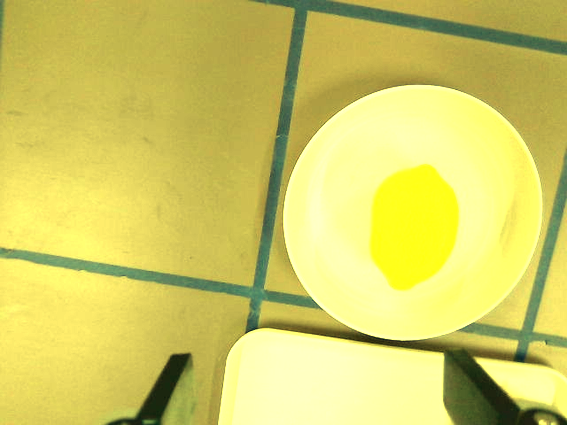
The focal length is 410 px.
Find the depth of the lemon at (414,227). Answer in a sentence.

I'd estimate 282 millimeters.

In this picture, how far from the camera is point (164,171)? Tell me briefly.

Depth: 340 millimeters.

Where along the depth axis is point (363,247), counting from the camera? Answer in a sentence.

I'd say 344 millimeters.

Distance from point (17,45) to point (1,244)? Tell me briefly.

About 166 millimeters, straight-line.

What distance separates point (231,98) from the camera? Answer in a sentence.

It's about 330 millimeters away.

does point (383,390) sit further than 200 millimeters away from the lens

yes

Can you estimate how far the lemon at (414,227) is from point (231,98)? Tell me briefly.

Approximately 172 millimeters.

